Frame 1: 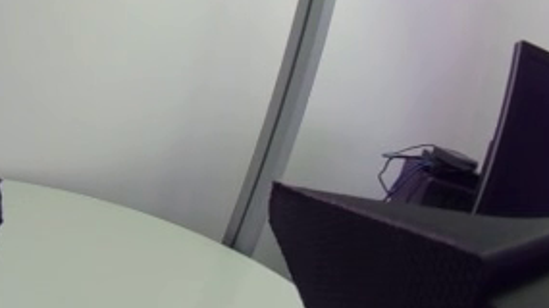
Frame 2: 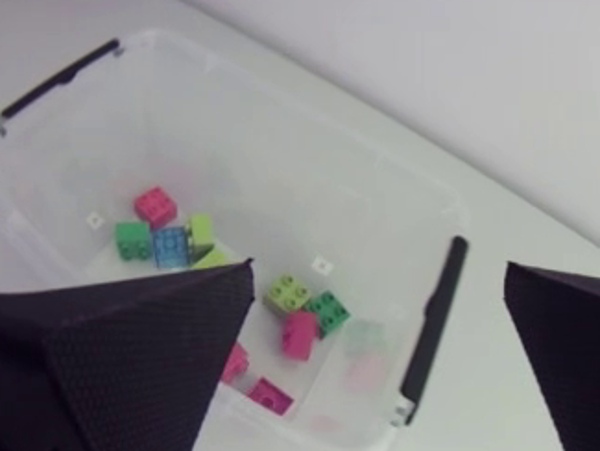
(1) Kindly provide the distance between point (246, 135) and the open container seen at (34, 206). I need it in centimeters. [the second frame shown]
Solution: 17.4 centimeters
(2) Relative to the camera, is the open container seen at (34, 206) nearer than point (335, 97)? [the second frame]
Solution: Yes
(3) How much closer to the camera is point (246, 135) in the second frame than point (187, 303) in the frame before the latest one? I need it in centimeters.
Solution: 30.7 centimeters
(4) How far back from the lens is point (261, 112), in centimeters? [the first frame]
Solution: 106.8 centimeters
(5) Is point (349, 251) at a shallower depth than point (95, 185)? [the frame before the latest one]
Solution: Yes
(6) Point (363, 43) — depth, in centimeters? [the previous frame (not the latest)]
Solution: 118.1 centimeters
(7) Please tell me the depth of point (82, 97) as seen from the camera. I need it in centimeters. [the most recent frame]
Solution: 26.3 centimeters
